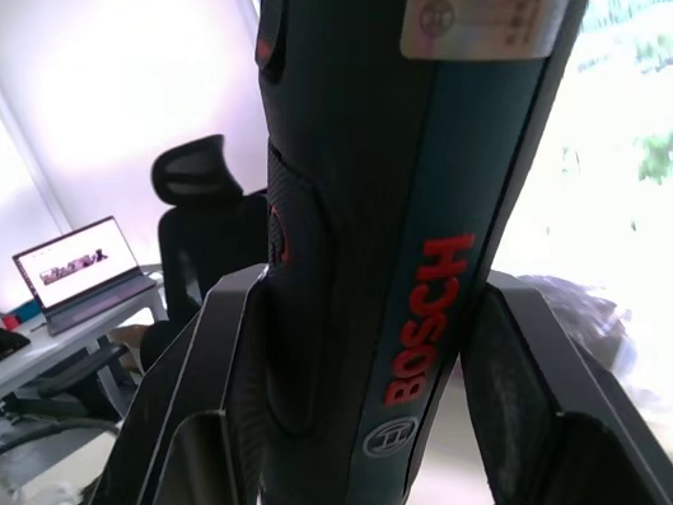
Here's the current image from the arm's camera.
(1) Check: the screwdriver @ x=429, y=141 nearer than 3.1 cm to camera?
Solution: No
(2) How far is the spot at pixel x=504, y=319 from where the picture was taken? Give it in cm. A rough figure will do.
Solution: About 7 cm
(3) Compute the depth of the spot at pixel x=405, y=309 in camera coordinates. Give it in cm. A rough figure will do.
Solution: About 7 cm
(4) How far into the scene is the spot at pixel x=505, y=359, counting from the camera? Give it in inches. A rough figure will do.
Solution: About 3 in
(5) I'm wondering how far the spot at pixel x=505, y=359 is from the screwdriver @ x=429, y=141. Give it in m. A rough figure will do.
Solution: About 0.03 m
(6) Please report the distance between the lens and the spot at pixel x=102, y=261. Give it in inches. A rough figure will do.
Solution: About 69 in
